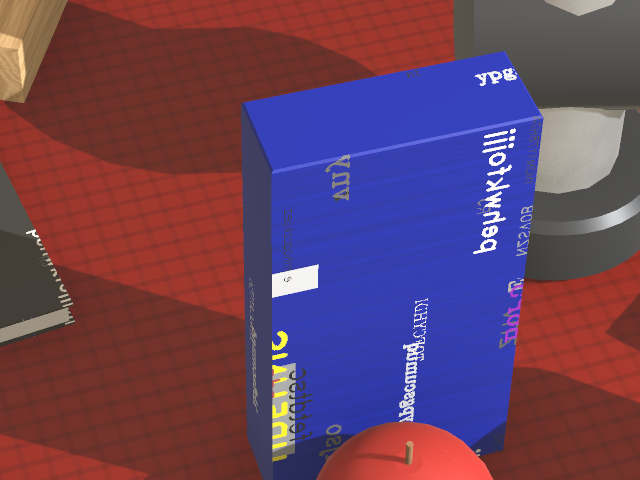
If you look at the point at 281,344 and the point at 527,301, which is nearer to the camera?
the point at 281,344

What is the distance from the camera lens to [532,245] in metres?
0.860

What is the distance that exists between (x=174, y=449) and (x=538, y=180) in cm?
19.1

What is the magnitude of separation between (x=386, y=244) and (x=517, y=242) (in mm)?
51

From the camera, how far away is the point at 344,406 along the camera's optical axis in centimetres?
76.2

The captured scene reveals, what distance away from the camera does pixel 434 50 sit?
985 mm

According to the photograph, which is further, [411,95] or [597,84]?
[597,84]

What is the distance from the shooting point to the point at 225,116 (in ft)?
3.115

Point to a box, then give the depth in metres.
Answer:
(385, 257), 0.711 metres

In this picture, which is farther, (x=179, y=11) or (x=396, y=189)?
(x=179, y=11)

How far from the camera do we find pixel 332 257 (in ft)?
2.306

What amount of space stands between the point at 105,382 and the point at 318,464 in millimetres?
105

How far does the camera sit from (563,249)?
0.860 meters

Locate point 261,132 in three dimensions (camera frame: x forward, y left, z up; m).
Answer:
(0.679, 0.019, 0.035)

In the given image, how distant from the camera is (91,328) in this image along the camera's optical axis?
856 millimetres

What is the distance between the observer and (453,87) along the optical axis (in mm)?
696

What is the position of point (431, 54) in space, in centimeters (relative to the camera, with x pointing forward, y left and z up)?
(98.3, -5.3, 8.9)

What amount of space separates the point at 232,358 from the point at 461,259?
15.4 cm
